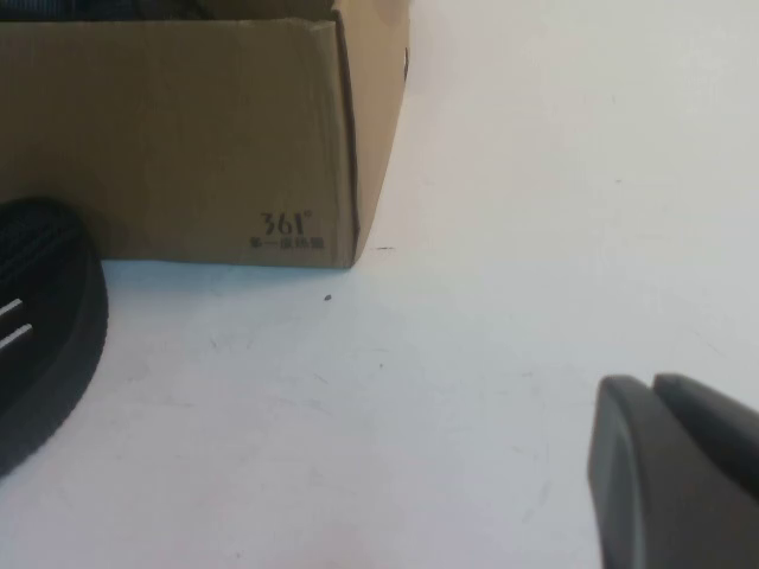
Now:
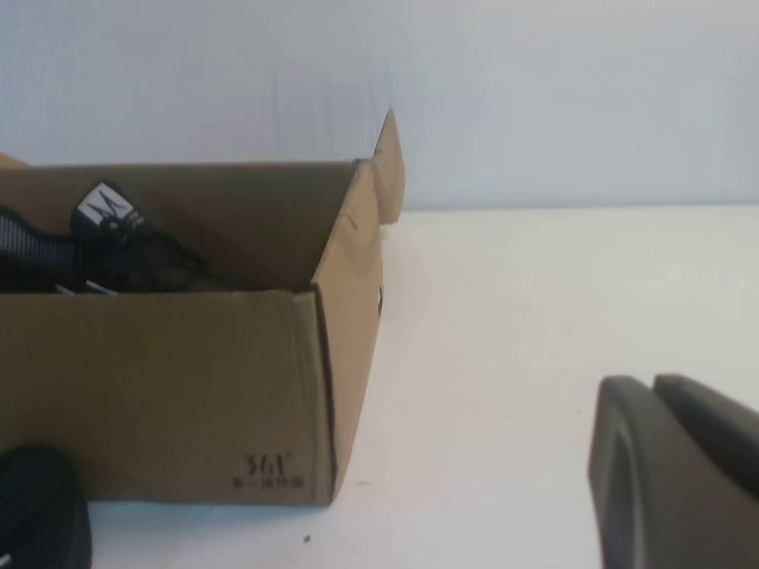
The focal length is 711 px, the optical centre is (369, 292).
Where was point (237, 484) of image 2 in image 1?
[255, 243]
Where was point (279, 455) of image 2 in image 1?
[297, 214]
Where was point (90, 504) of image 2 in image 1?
[104, 262]
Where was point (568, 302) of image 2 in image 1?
[615, 72]
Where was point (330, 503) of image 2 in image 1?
[351, 266]
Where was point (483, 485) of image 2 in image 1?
[511, 252]
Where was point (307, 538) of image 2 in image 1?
[328, 298]
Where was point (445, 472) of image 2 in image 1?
[471, 240]
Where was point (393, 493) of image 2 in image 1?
[416, 259]
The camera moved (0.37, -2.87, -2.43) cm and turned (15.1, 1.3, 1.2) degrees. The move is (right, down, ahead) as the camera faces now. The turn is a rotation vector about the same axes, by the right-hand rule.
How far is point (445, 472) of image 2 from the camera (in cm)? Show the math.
Same point in image 1: (471, 240)
Lens distortion: small
Without the rotation = (471, 240) rotated by (-15.1, -1.3, -1.2) degrees = (457, 427)
Shift in y = 427 - 472 = -45 px
Pixels from centre = 427 - 292 = 135 px
Depth = (focal length * move down - pixels from centre * move ahead) / shift = (711 * (-2.87) - 135 * (-2.43)) / (-45) = (-2040.57 - (-328.05)) / (-45) = -1712.52 / (-45) = 38.1 cm
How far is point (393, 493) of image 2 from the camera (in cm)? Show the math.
Same point in image 1: (416, 259)
Lens distortion: small
Without the rotation = (416, 259) rotated by (-15.1, -1.3, -1.2) degrees = (402, 448)
Shift in y = 448 - 493 = -45 px
Pixels from centre = 448 - 292 = 156 px
Depth = (focal length * move down - pixels from centre * move ahead) / shift = (711 * (-2.87) - 156 * (-2.43)) / (-45) = (-2040.57 - (-379.08)) / (-45) = -1661.49 / (-45) = 36.9 cm
